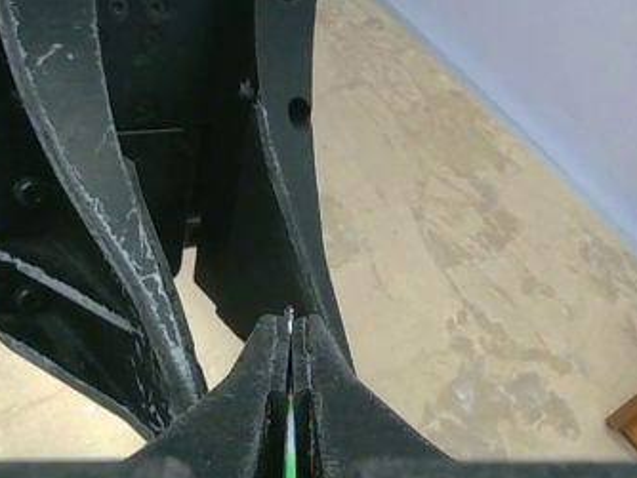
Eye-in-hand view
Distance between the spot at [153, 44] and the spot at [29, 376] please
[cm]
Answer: 36.6
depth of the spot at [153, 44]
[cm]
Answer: 18.7
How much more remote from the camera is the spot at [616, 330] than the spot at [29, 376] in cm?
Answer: 13.2
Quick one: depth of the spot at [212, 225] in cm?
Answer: 21.2
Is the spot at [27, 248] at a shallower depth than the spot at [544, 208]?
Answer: Yes.
